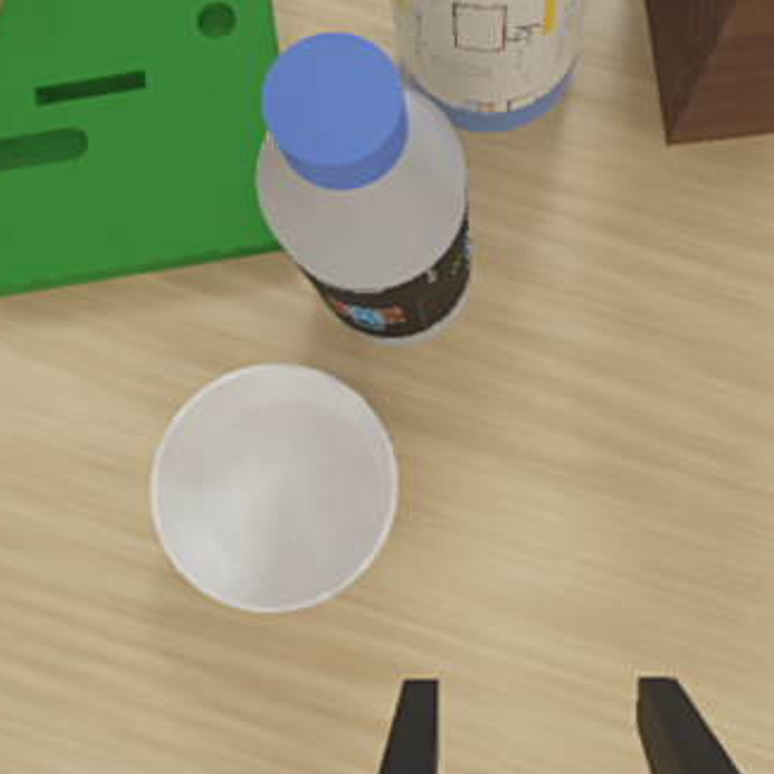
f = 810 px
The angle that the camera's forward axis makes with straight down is 12 deg.
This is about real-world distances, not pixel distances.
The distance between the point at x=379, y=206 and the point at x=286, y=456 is 5in.
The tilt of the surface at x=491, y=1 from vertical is 1 deg.
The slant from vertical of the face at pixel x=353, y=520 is 89 deg.
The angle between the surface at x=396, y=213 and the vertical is 29 deg.
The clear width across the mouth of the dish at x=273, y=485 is 3in.
